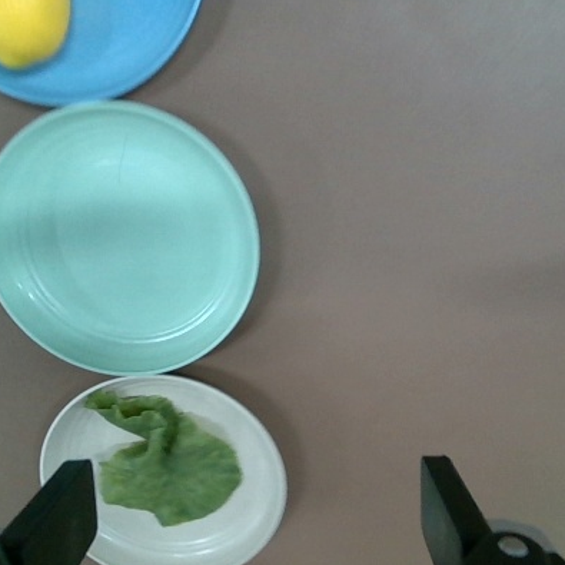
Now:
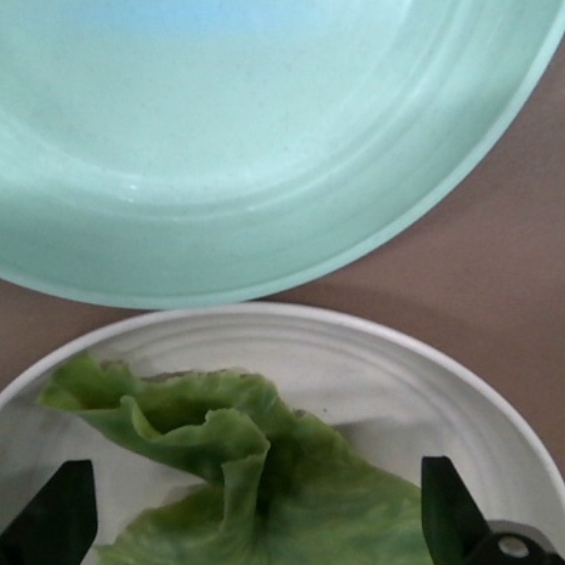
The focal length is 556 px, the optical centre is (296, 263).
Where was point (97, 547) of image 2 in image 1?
[103, 459]
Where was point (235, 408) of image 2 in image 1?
[155, 410]
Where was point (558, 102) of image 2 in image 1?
[269, 299]
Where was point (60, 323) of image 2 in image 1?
[91, 370]
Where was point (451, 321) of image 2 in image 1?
[239, 373]
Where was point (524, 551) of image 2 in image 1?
on the gripper
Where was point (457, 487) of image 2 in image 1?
on the gripper
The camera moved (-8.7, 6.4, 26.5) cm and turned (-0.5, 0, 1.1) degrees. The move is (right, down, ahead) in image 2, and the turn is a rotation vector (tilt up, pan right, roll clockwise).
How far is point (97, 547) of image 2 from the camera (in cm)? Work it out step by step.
Same point in image 1: (103, 459)
Lens distortion: small
Corrected for the turn = (103, 459) rotated by (0.5, 0, -1.1) degrees = (107, 457)
Parallax in y = 457 − 547 = -90 px
Pixels from centre = 457 − 263 = 194 px
Depth = (focal length × move down − pixels from centre × move ahead) / parallax = (556 × 6.4 − 194 × 26.5) / (-90) = (3558.4 − 5141) / (-90) = -1582.6 / (-90) = 17.6 cm
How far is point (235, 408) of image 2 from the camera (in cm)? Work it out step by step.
Same point in image 1: (155, 410)
Lens distortion: small
Corrected for the turn = (155, 410) rotated by (0.5, 0, -1.1) degrees = (158, 407)
Parallax in x = 158 − 235 = -77 px
Pixels from centre = 158 − 296 = -138 px
Depth = (focal length × move right − pixels from centre × move ahead) / parallax = (556 × (-8.7) − (-138) × 26.5) / (-77) = (-4837.2 − (-3657)) / (-77) = -1180.2 / (-77) = 15.3 cm
